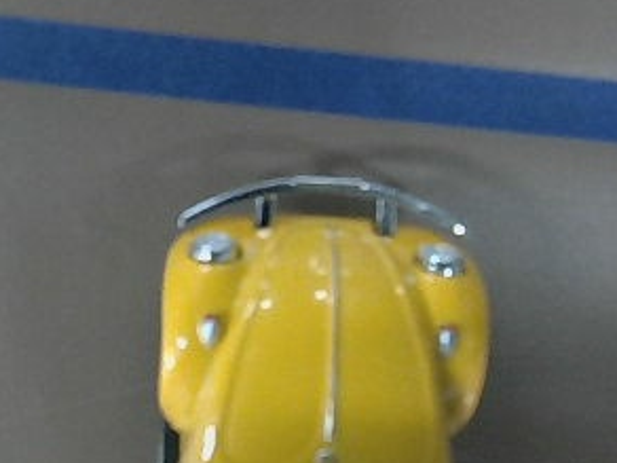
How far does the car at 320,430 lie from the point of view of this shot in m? Approximately 0.134m
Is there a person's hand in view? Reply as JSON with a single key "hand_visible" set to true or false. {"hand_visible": false}
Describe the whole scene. The front of a shiny yellow toy car, with a silver bumper and headlights, is seen from above on a plain grey-brown surface. A blue strip crosses the surface ahead of the car. The picture is a little blurry.
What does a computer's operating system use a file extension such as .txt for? It helps the system tell what type of file it is and which program should open it.
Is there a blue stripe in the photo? Yes, a blue stripe runs across the upper part of the photo.
